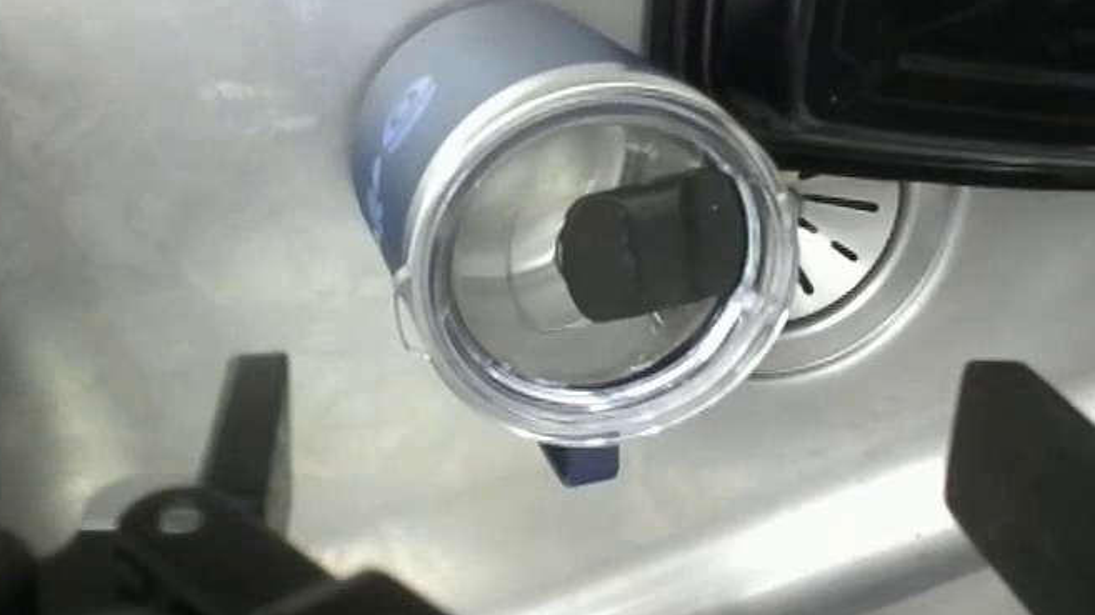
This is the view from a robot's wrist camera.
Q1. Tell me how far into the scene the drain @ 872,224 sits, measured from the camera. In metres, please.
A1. 0.42

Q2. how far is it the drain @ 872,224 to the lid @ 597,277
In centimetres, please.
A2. 16

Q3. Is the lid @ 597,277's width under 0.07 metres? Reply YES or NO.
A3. NO

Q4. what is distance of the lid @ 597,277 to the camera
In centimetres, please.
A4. 30

